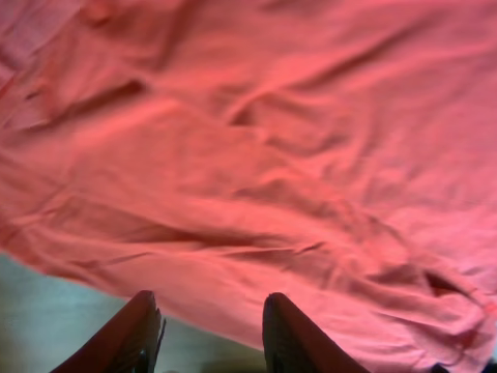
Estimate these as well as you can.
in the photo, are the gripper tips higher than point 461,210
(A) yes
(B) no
(B) no
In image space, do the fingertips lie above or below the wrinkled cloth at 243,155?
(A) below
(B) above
(A) below
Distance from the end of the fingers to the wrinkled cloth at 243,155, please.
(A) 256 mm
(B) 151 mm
(B) 151 mm
